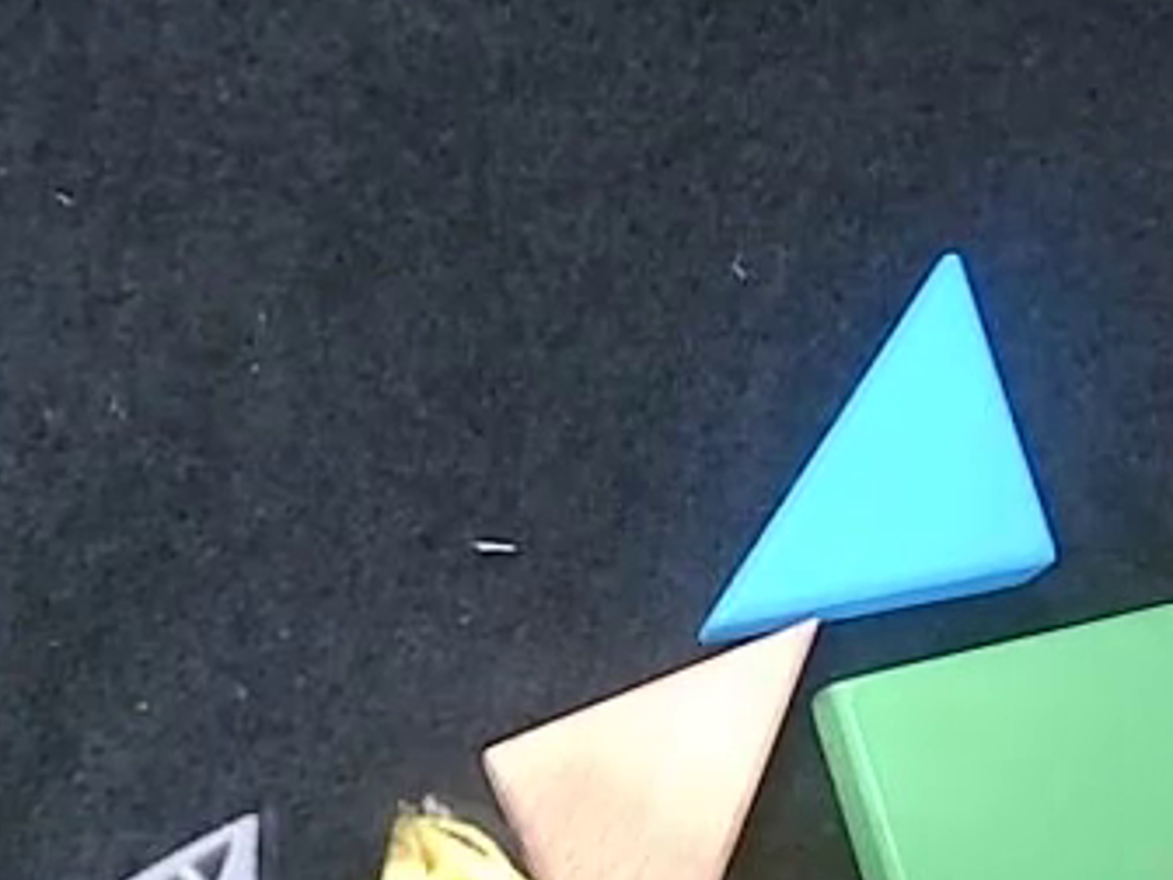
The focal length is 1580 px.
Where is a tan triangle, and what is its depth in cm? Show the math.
Location: (651, 804)
Opposite edges: (543, 727), (748, 806)
Apparent size = sqrt((748 - 543)^2 + (806 - 727)^2) = 220 px
Real size: about 2.0 cm
Depth = focal length * real size / apparent size = 1580 * 2.0 / 220 = 14.4 cm
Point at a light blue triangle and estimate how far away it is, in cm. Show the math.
Location: (895, 483)
Opposite edges: (821, 443), (1029, 577)
Apparent size = sqrt((1029 - 821)^2 + (577 - 443)^2) = 247 px
Real size: about 2.3 cm
Depth = focal length * real size / apparent size = 1580 * 2.3 / 247 = 14.7 cm
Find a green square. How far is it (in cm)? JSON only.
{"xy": [1059, 822], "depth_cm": 14.2}
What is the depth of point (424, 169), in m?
0.167
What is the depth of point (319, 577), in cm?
15.7
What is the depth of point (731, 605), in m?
0.150
